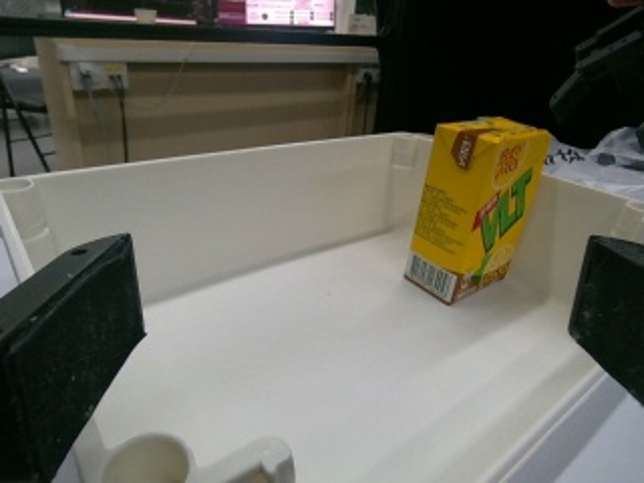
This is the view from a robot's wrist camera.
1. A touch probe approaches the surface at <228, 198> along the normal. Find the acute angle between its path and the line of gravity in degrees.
86 degrees
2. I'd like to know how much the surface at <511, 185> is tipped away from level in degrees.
89 degrees
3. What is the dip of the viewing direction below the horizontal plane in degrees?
27 degrees
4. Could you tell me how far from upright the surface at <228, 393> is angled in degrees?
88 degrees
